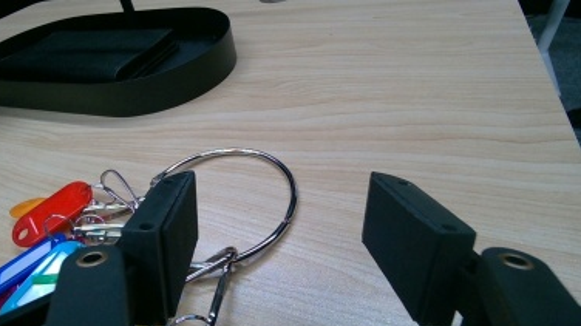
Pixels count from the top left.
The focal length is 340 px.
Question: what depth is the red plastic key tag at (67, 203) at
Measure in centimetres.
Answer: 18 cm.

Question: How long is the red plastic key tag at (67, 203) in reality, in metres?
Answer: 0.05 m.

